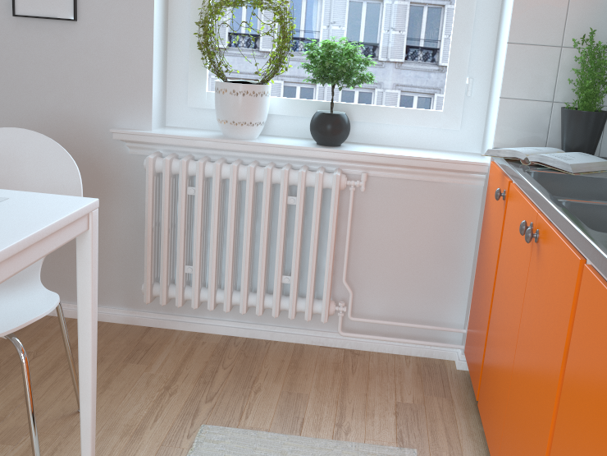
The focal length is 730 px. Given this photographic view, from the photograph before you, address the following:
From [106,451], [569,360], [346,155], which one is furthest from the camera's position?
[346,155]

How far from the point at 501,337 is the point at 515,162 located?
56 centimetres

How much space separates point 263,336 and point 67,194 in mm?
1100

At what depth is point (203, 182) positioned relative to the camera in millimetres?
2719

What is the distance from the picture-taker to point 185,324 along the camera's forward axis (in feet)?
9.77

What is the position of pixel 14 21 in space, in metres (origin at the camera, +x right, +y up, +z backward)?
(-1.10, 0.78, -2.78)

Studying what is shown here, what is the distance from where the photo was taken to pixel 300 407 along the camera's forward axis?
95.7 inches

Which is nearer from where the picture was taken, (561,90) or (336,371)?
(561,90)

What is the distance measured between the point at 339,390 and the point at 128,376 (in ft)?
2.44

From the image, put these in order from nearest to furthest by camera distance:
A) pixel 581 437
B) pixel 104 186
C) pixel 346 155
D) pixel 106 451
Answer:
pixel 581 437, pixel 106 451, pixel 346 155, pixel 104 186

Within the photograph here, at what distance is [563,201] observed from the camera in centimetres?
177

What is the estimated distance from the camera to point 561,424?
1.42 metres

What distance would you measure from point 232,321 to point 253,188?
0.60 m

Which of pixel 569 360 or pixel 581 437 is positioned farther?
pixel 569 360

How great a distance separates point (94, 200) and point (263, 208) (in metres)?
0.99

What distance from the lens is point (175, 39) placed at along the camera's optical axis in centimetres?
291

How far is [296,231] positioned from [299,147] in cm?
31

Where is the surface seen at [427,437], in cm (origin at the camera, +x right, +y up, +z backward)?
(39, -66, -230)

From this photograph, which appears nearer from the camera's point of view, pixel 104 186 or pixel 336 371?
pixel 336 371

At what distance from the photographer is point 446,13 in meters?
2.76

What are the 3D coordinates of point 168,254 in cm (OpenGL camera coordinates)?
(-52, -10, -283)

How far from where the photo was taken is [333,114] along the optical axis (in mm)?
2713

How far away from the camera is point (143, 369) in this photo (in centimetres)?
262
